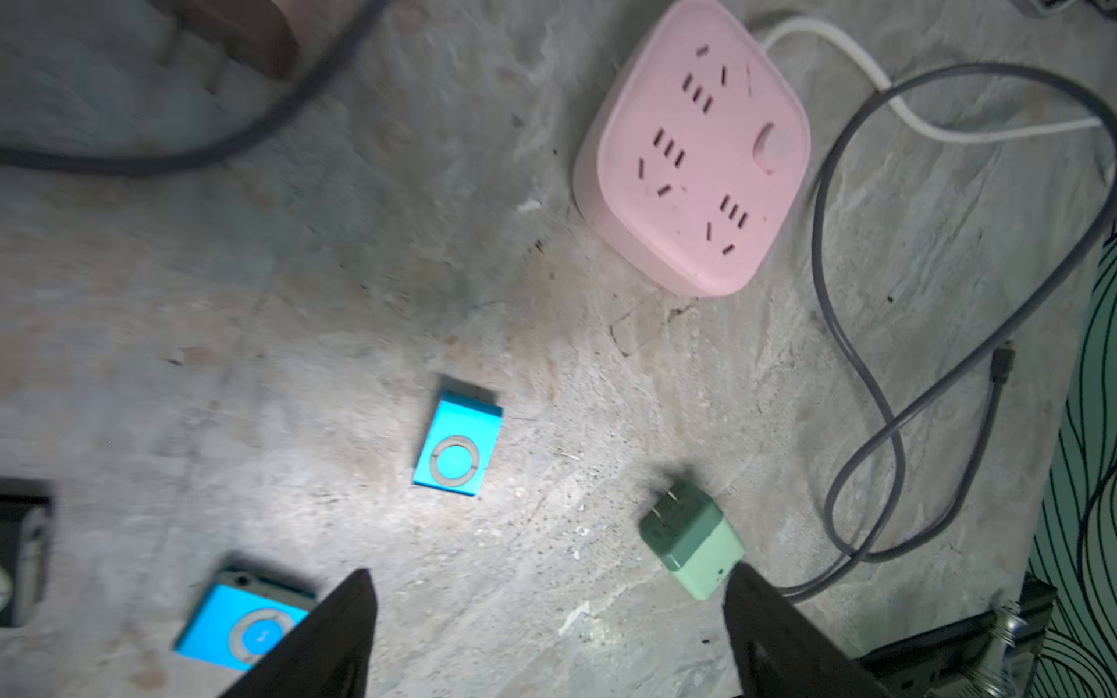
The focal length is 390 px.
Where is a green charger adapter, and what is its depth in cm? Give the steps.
Location: (688, 534)
Edges: (664, 564), (722, 512)
Size in pixels = sqrt((722 - 664)**2 + (564 - 512)**2) = 78 px
Physical size ~ 4.0 cm
Depth = focal length * physical size / size in pixels = 390 * 4.0 / 78 = 20.0 cm
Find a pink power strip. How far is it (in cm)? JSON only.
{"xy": [696, 149], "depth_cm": 16.8}
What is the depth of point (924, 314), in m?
0.28
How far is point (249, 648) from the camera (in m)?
0.16
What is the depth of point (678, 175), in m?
0.17
